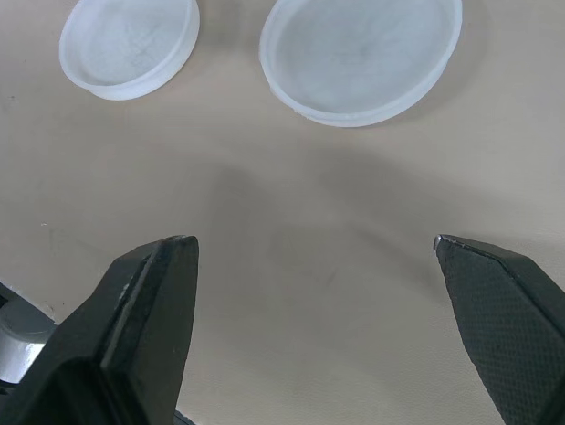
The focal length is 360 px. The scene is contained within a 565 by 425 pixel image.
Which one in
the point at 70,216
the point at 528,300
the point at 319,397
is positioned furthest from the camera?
the point at 70,216

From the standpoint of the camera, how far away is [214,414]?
108mm

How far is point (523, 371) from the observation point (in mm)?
65

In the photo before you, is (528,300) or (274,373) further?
(274,373)

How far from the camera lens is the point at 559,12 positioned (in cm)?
11.2

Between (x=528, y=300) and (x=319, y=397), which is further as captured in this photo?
(x=319, y=397)

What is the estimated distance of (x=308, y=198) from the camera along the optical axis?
0.119 metres

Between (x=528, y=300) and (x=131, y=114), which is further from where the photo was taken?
(x=131, y=114)

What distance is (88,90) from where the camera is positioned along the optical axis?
6.15 inches

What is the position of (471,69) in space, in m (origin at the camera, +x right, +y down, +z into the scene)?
(0.061, -0.046, 0.115)

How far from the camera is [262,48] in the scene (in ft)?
0.439

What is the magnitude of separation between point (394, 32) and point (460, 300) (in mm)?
90

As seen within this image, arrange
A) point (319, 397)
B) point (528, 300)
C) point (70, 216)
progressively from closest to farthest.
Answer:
point (528, 300) < point (319, 397) < point (70, 216)

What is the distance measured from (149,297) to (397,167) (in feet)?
0.274

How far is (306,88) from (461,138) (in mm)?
55

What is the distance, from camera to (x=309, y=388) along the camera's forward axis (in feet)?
0.344

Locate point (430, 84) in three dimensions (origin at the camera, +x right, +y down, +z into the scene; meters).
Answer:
(0.048, -0.041, 0.116)

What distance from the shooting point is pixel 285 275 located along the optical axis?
115mm

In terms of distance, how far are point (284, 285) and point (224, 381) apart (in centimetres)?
3.4

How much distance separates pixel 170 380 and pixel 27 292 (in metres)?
0.105

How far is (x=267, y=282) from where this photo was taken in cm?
11.5

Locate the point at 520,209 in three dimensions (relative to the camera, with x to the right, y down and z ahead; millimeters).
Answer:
(69, -1, 103)
